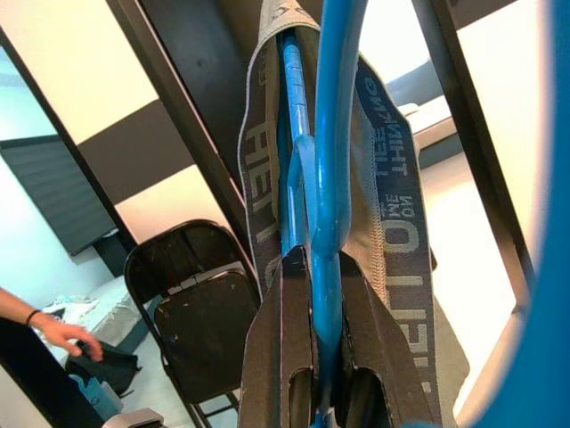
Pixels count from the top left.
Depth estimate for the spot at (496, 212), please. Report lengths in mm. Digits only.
1094
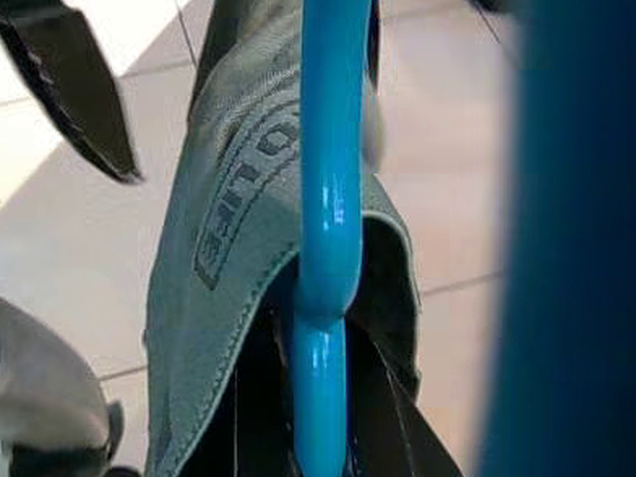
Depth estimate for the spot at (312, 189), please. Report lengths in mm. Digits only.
67
